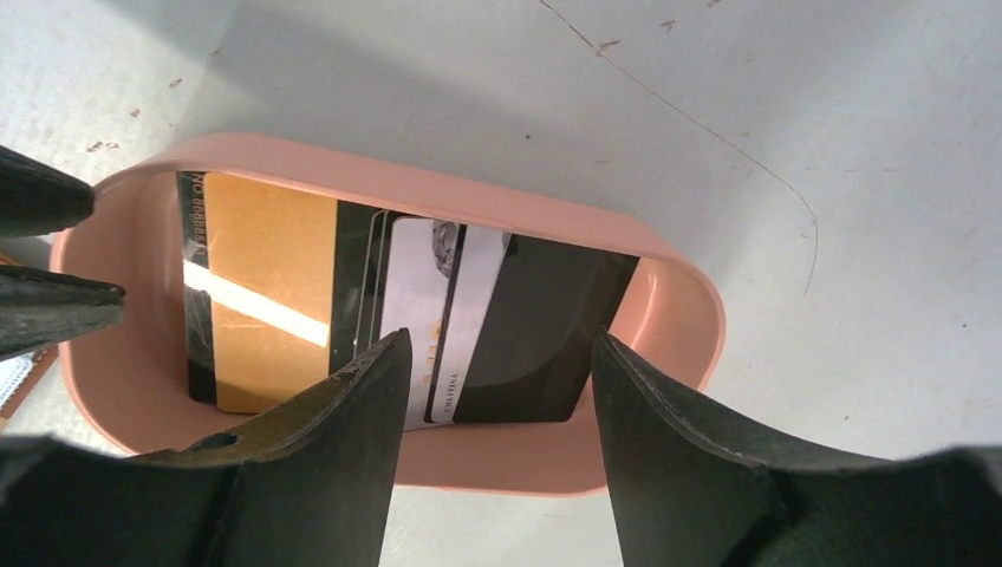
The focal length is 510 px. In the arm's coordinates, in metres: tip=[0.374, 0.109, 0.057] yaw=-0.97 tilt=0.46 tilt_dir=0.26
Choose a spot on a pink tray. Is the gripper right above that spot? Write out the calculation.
Pink tray: pixel (123, 363)
Going straight down, the gripper lands at: (486, 295)
Error right in the image ≈ -0.112 m
Error up in the image ≈ -0.007 m
Image right, in the arm's axes = (cos(yaw), sin(yaw)) = (cos(-0.97), sin(-0.97)) = (0.565, -0.825)
Image up, in the arm's axes = (-sin(yaw), cos(yaw)) = (0.825, 0.565)
Move = error right × image right + error up × image up = -0.112 × (0.565, -0.825) + (-0.007) × (0.825, 0.565) = (-0.069, 0.088) m
Goal = tip + move = (0.374, 0.109) + (-0.069, 0.088) = (0.305, 0.197) m
Distance to move = √((-0.069)² + 0.088²) = 0.112 m
Lined up (within 0.02 m)? 0.112 ≥ 0.02, so no
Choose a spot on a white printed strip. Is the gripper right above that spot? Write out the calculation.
White printed strip: pixel (415, 280)
Going straight down, the gripper lands at: (486, 295)
Error right in the image ≈ -0.023 m
Error up in the image ≈ 0.009 m
Image right, in the arm's axes = (cos(yaw), sin(yaw)) = (cos(-0.97), sin(-0.97)) = (0.565, -0.825)
Image up, in the arm's axes = (-sin(yaw), cos(yaw)) = (0.825, 0.565)
Move = error right × image right + error up × image up = -0.023 × (0.565, -0.825) + 0.009 × (0.825, 0.565) = (-0.006, 0.024) m
Goal = tip + move = (0.374, 0.109) + (-0.006, 0.024) = (0.368, 0.133) m
Distance to move = √((-0.006)² + 0.024²) = 0.025 m
Lined up (within 0.02 m)? 0.025 ≥ 0.02, so no
